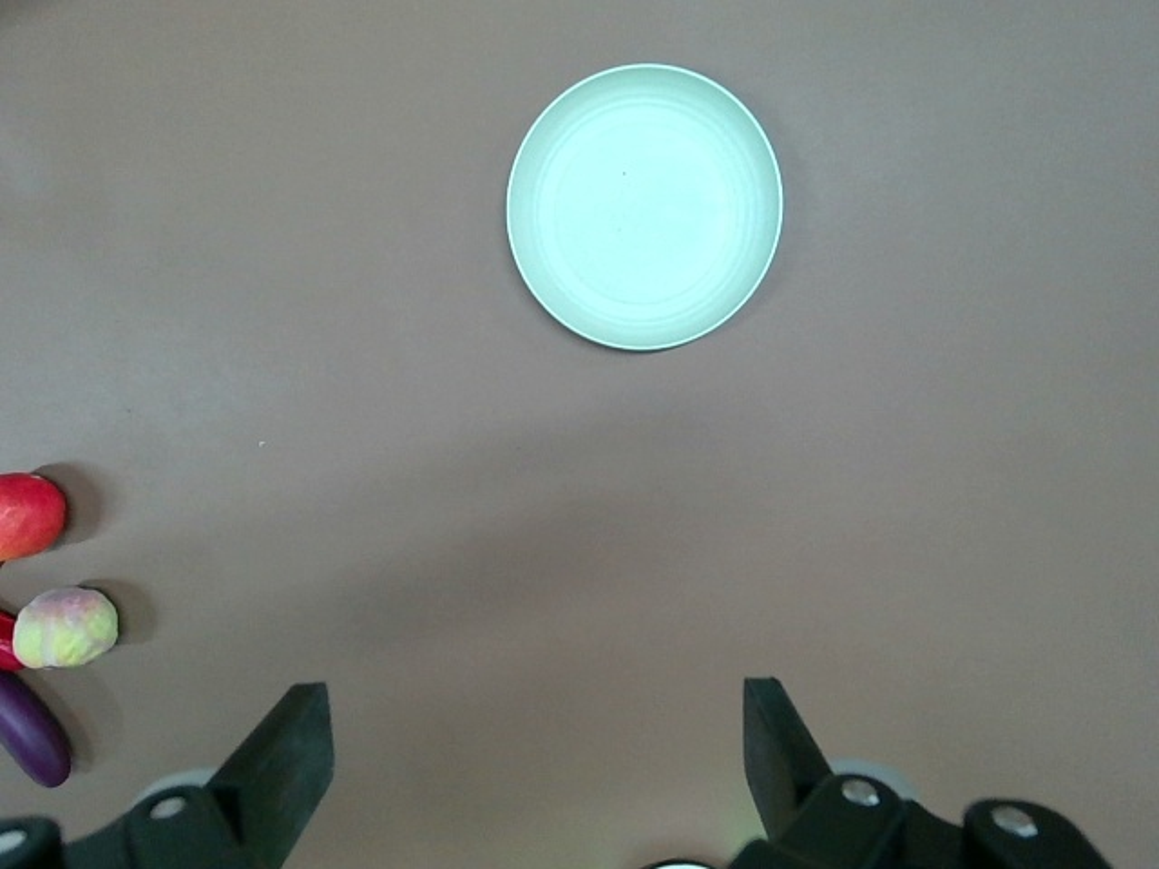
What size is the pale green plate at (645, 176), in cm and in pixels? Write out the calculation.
True size ≈ 22.5 cm
Opposite edges: (644, 66), (644, 350)
Apparent size = 350 - 66 = 284 px
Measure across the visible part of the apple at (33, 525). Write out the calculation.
True size ≈ 7.0 cm
Opposite edges: (33, 475), (33, 553)
Apparent size = 553 - 475 = 78 px
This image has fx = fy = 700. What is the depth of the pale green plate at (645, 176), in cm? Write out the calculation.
Distance from the camera = focal length · true size / apparent size = 700 · 22.5 / 284 = 55.5 cm
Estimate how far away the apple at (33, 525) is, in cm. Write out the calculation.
Distance from the camera = focal length · true size / apparent size = 700 · 7.0 / 78 = 62.8 cm
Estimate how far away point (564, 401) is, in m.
0.620
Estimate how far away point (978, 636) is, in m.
0.639
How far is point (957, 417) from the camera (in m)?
0.605
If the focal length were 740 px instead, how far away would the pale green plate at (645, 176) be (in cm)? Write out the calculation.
Distance from the camera = focal length · true size / apparent size = 740 · 22.5 / 284 = 58.6 cm
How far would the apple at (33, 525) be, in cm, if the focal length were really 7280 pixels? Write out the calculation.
Distance from the camera = focal length · true size / apparent size = 7280 · 7.0 / 78 = 653.3 cm
